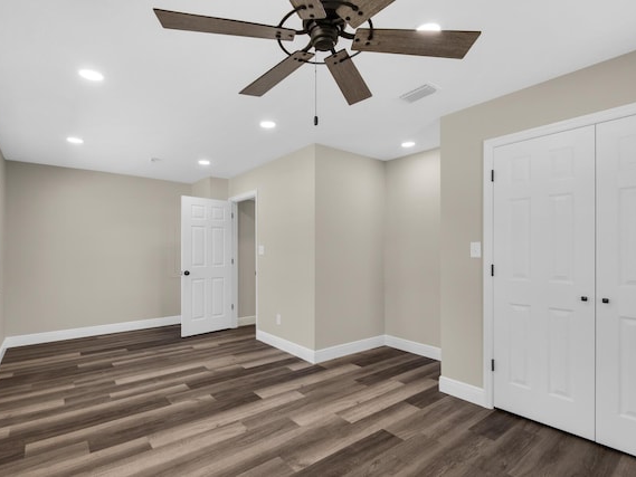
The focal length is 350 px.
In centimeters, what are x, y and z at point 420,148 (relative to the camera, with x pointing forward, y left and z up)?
(425, -123, 109)

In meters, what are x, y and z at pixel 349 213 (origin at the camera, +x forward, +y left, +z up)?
(4.40, -0.38, 0.31)

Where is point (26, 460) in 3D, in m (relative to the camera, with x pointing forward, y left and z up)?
(2.15, 1.84, -1.40)

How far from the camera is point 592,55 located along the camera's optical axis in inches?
90.8

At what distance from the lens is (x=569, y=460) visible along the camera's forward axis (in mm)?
2230

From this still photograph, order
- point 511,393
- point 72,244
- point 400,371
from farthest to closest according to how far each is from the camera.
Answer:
point 72,244 → point 400,371 → point 511,393

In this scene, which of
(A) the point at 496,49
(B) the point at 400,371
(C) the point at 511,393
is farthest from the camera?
(B) the point at 400,371

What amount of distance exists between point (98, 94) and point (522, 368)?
3.96m

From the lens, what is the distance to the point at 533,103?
8.92 feet

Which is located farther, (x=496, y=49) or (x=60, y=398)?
(x=60, y=398)

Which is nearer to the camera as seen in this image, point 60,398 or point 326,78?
point 326,78

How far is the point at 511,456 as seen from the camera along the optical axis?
7.45 ft

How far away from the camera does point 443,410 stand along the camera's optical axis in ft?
9.45

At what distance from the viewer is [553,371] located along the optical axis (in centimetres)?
260

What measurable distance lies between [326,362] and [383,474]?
6.57 ft

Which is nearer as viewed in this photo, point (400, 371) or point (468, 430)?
point (468, 430)

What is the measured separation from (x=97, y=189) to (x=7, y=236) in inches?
51.4

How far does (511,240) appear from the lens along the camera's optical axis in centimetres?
283

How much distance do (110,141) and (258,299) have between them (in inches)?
107

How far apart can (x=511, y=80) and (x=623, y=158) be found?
0.89 meters

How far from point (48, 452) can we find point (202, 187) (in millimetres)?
4385

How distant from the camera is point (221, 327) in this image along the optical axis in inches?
221

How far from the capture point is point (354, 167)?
4.47 m
